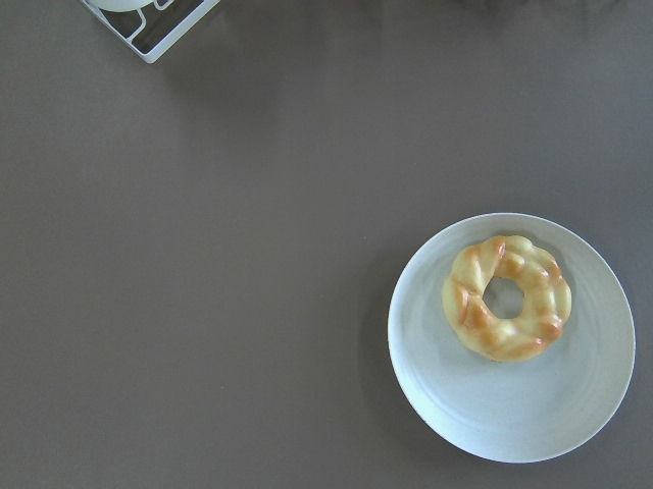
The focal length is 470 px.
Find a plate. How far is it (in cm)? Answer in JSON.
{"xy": [534, 410], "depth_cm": 38.8}
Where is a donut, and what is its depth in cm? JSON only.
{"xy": [517, 338], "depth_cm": 37.6}
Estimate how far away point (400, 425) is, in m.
0.391
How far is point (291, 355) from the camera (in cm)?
39.9
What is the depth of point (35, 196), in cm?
42.2
